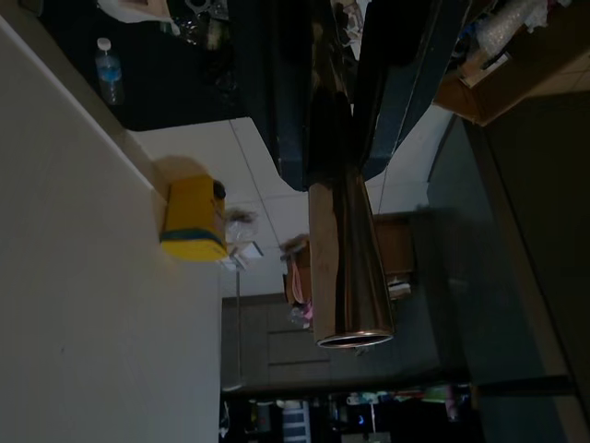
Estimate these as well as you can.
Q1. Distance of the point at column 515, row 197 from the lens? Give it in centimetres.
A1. 100.8 centimetres

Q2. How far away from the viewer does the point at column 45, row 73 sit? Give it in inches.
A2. 33.5 inches

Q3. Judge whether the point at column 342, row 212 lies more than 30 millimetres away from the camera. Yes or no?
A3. yes

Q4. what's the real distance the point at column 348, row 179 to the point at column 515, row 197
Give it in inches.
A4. 43.6 inches

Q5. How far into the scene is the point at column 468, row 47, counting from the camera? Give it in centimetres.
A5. 85.7 centimetres

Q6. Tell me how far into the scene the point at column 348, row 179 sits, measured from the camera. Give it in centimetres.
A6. 7.9 centimetres

